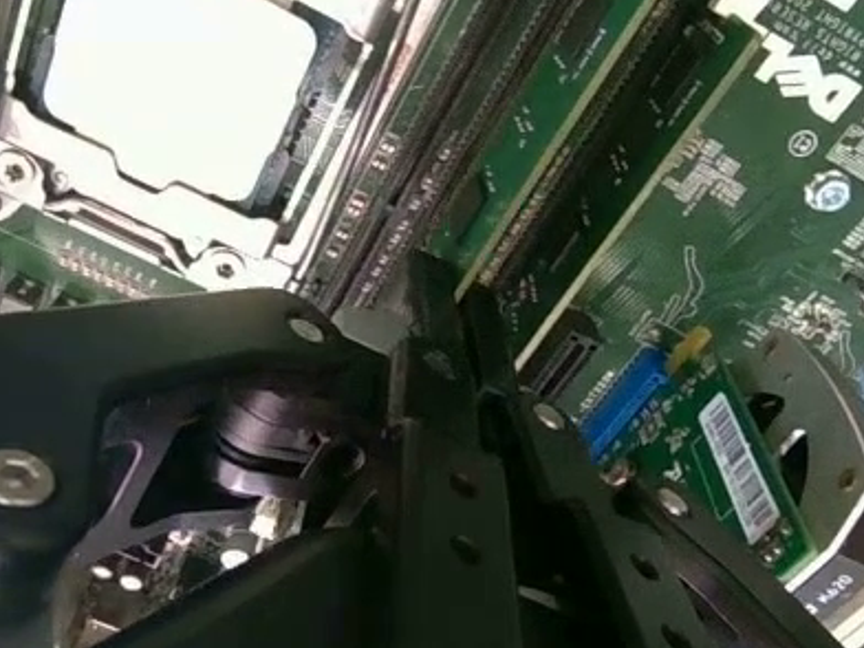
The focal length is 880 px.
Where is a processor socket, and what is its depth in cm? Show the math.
Pixel: (225, 5)
Opposite edges: (9, 26), (402, 83)
Size in pixels = sqrt((402 - 9)^2 + (83 - 26)^2) = 397 px
True size: about 7.3 cm
Distance from the camera = focal length * true size / size in pixels = 880 * 7.3 / 397 = 16.2 cm
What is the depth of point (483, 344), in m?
0.146
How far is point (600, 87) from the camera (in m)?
0.158
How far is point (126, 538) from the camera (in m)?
0.097
